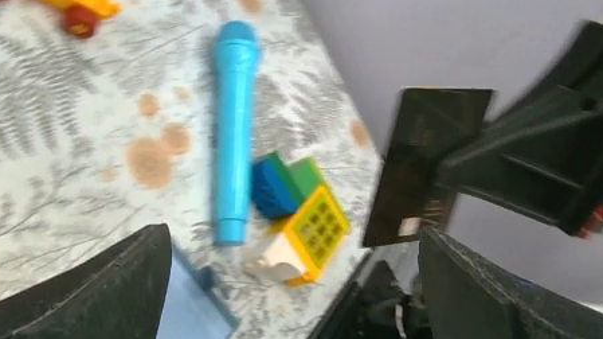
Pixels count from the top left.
Query: If the image is turned a quarter turn clockwise, does the bright blue tube end up higher or lower than the black card at <437, 117>?
Result: Higher
Query: If this photo were cut into a left photo and a right photo, which one, right or left, would the black card at <437, 117> mostly be missing from?
Result: Left
Query: If a torch held at the camera lights two identical objects, which ends up lit more strongly, the bright blue tube or the black card at <437, 117>?
Result: The black card
Query: If pixel size alone were used to judge real size, would that method overestimate or underestimate the black card at <437, 117> relative to the bright blue tube?
Result: Overestimate
Query: Of the gripper's right or left sides in the wrist camera view, which one lacks the bright blue tube?
Result: Right
